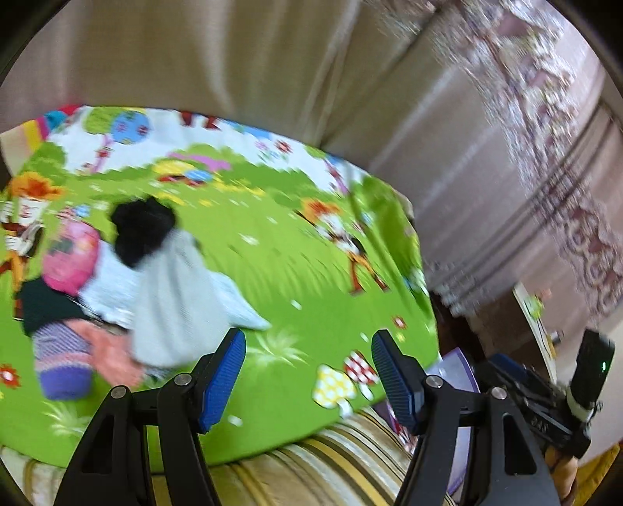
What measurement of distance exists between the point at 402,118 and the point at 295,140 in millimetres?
303

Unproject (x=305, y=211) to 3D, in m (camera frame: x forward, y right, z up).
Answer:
(0.499, -0.003, 0.122)

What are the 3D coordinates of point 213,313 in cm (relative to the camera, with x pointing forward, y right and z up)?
(21.3, -8.9, -4.3)

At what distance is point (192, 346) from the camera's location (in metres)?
0.180

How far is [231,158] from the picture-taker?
19.35 inches

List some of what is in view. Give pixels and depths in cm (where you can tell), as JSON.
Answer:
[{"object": "purple striped sock", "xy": [63, 362]}, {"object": "green cartoon cloth", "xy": [296, 273], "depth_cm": 37.0}, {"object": "grey cloth", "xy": [172, 296], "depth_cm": 18.1}]

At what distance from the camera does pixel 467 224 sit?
2.826 ft

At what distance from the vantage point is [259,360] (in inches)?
10.09

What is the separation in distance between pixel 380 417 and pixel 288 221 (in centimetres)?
36.7

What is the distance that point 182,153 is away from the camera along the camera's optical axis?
42.8cm

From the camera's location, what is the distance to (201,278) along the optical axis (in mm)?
212

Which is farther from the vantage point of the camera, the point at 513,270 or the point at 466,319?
the point at 466,319

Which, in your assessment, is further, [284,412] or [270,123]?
[270,123]

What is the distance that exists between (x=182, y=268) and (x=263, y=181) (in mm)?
359

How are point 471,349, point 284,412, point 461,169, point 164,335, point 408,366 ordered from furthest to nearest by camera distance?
point 471,349 > point 461,169 > point 284,412 > point 164,335 > point 408,366

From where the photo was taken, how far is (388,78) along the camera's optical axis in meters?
0.415

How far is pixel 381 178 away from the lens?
68.2 cm

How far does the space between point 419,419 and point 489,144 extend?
0.854 meters
